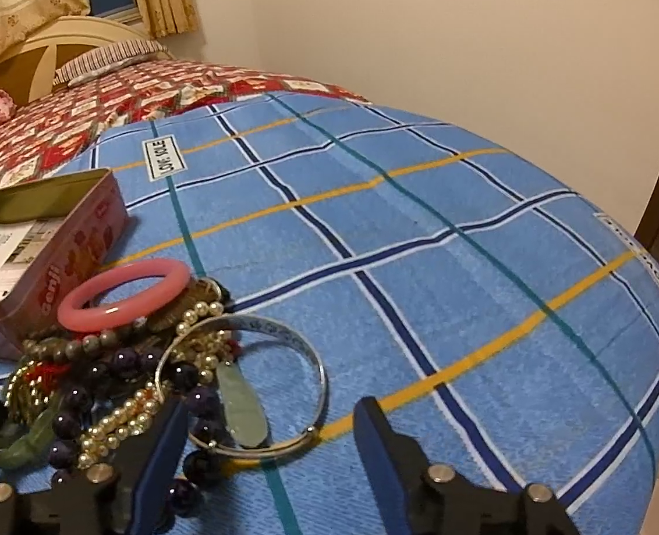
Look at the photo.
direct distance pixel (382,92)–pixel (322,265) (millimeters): 1564
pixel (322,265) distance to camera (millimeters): 198
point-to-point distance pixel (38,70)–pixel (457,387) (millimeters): 2429
